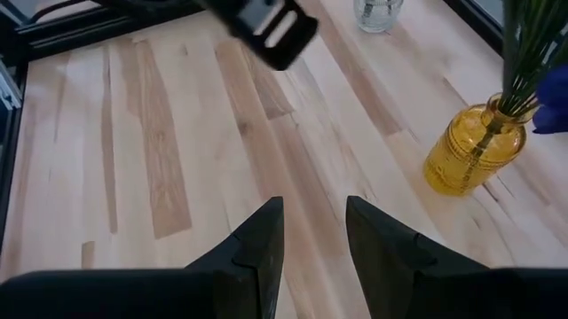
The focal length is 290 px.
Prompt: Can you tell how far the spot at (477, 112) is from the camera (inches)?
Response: 10 in

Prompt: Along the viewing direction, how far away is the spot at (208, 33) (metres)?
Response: 0.51 m

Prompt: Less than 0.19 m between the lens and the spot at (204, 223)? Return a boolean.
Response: false

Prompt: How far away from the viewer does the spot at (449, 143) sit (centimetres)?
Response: 28 cm

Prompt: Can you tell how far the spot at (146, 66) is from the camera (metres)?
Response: 0.49 m

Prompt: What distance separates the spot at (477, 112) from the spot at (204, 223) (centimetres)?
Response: 31 cm

